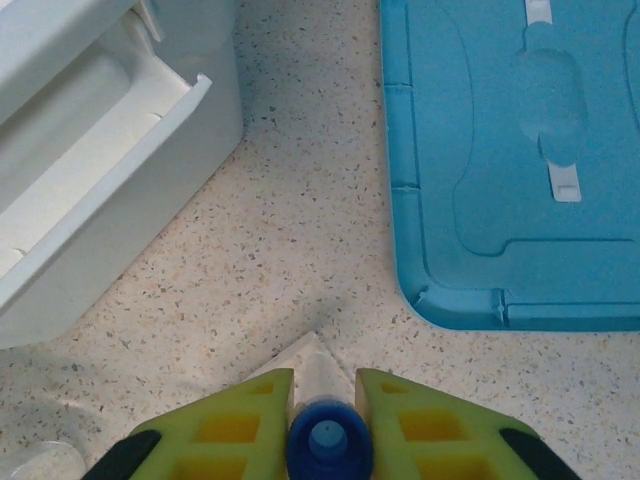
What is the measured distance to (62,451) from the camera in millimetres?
221

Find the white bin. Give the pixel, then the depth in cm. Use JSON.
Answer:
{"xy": [90, 210], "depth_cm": 9.9}

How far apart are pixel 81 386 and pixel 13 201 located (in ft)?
0.538

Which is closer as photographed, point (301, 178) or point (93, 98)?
point (93, 98)

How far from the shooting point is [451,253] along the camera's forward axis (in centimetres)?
25.1

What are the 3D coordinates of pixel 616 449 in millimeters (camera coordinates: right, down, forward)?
(177, 123, 233)

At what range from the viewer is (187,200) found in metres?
0.246

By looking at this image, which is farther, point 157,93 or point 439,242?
point 439,242

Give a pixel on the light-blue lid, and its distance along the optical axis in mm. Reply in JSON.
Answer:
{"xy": [500, 150], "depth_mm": 268}

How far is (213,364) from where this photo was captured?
9.24 inches

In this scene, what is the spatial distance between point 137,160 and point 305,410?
0.247 feet

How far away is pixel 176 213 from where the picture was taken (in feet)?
0.801

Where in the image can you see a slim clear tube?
(328,445)

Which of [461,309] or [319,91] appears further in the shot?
[319,91]

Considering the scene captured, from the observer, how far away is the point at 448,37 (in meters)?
0.286

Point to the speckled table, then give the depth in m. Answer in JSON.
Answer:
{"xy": [300, 250], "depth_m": 0.252}

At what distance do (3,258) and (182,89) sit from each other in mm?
69

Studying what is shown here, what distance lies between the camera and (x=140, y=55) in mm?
113

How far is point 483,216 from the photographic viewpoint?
25.7 cm

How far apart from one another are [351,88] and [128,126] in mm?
196

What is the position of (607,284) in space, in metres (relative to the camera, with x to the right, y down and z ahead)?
(0.184, 0.026, 0.249)
